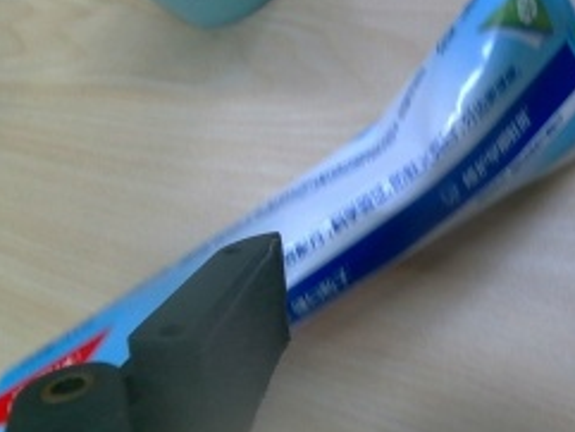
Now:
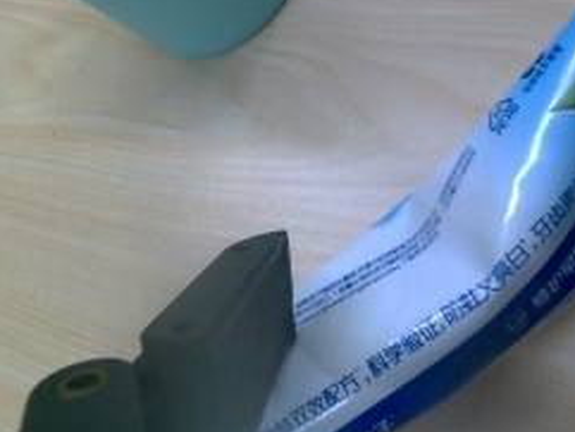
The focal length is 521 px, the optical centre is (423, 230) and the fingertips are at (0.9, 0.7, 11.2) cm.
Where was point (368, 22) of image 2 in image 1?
out of view
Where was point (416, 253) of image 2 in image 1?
[378, 155]
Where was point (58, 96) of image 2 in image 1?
[89, 60]
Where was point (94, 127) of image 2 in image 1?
[118, 84]
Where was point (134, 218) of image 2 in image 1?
[151, 157]
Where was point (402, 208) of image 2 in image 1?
[371, 127]
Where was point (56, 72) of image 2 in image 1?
[88, 41]
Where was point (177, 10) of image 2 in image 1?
out of view
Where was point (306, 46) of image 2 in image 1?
[303, 15]
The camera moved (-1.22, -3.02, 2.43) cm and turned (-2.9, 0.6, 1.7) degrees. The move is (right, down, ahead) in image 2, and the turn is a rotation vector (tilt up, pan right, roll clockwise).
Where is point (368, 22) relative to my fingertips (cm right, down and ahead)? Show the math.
Same point in image 1: out of view, so can't triangulate
Estimated depth ~ 15.7 cm
Right of the camera = (x - centre x) * depth / focal length = (368 - 423) * 15.7 / 521 = -1.7 cm
Down from the camera = (y - centre y) * depth / focal length = (22 - 230) * 15.7 / 521 = -6.3 cm
Offset = (right, down, depth) - fingertips = (-1.7, -6.3, 15.7) - (0.9, 0.7, 11.2) = (-2.6, -7.0, 4.5) cm
Would closing now pinch that exact spot? no
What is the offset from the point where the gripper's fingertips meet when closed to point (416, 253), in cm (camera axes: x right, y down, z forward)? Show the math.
Same point in image 1: (378, 155)
Lens distortion: small
Corrected for the turn = (378, 155) rotated by (2.9, -0.6, -1.7) degrees = (369, 129)
Disparity in y = 129 - 253 = -124 px
Pixels from centre = 129 - 230 = -101 px
Depth = (focal length * move down - pixels from centre * move ahead) / disparity = (521 * (-3.02) - (-101) * 2.43) / (-124) = (-1573.42 - (-245.43)) / (-124) = -1327.99 / (-124) = 10.7 cm
Right of the camera = (x - centre x) * depth / focal length = (416 - 423) * 10.7 / 521 = -0.1 cm
Down from the camera = (y - centre y) * depth / focal length = (253 - 230) * 10.7 / 521 = 0.5 cm
Offset = (right, down, depth) - fingertips = (-0.1, 0.5, 10.7) - (0.9, 0.7, 11.2) = (-1.0, -0.2, -0.5) cm
Would closing now pinch that exact spot? yes
